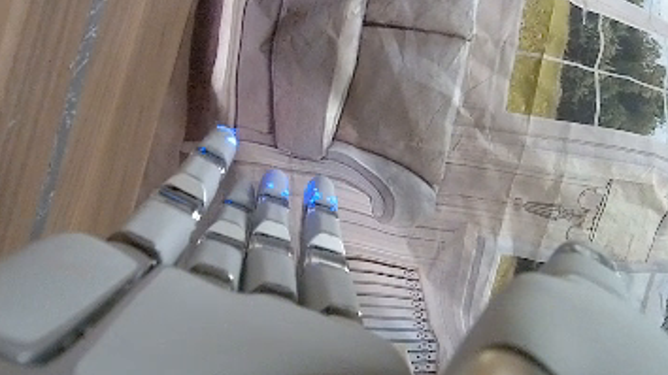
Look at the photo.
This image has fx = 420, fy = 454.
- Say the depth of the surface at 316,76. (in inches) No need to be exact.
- 23 inches.
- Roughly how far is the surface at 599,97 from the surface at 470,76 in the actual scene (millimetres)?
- 183 millimetres.
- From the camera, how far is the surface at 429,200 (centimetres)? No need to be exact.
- 62 centimetres.
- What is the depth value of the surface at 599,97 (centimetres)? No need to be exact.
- 61 centimetres.
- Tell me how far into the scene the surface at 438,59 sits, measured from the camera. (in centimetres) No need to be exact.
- 59 centimetres.
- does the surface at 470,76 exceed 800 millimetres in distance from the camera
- No.
